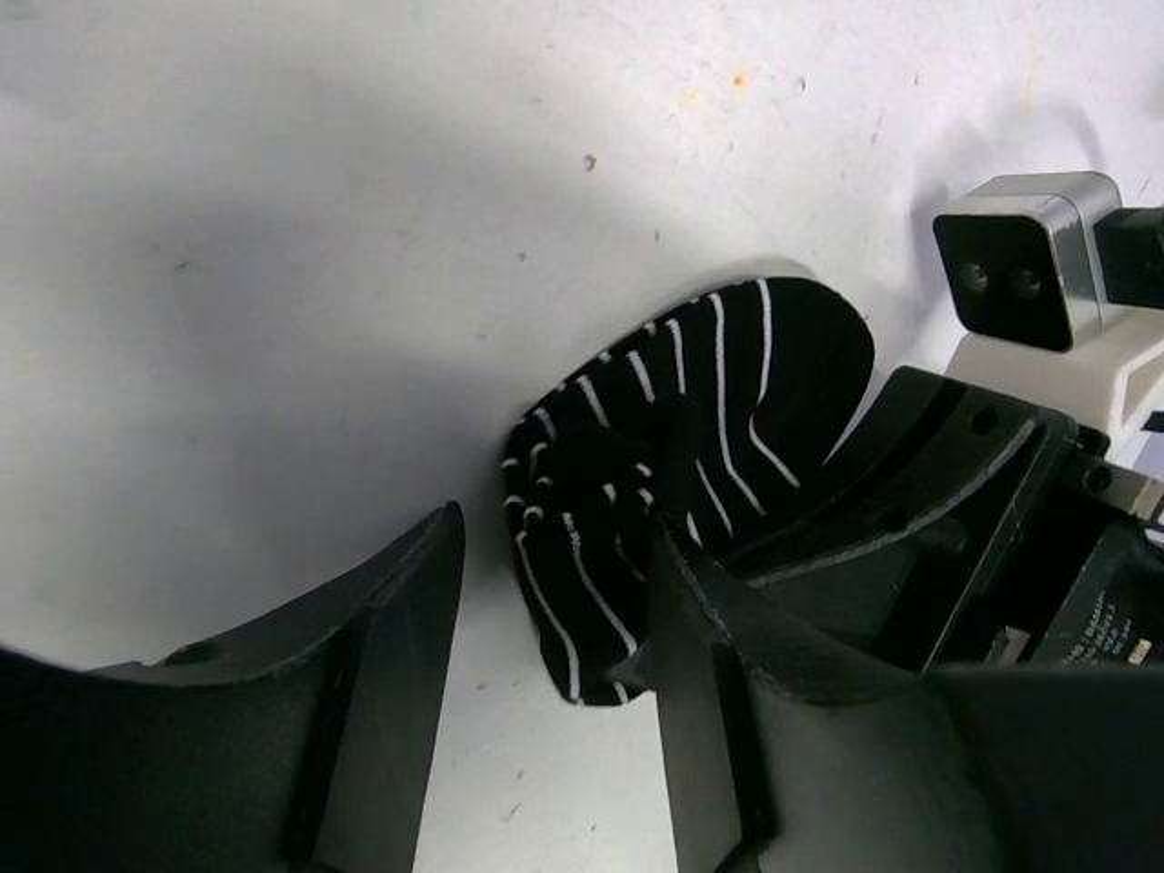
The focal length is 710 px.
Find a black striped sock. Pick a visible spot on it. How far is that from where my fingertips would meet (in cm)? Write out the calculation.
Where the fingertips would meet: at (551, 526), depth ~ 14.9 cm
Black striped sock: at (704, 417), depth ~ 17.9 cm
Ahead = object depth - fingertip depth = 17.9 - 14.9 = 3.0 cm
Right of the fingertips ~ 3.7 cm
Down from the fingertips ~ -2.4 cm
Distance = sqrt(ahead**2 + right**2 + down**2) = sqrt(3.0**2 + 3.7**2 + (-2.4)**2) = 5.3 cm
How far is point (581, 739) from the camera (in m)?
0.217
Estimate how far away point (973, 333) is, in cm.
22.0
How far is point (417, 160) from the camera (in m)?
0.118
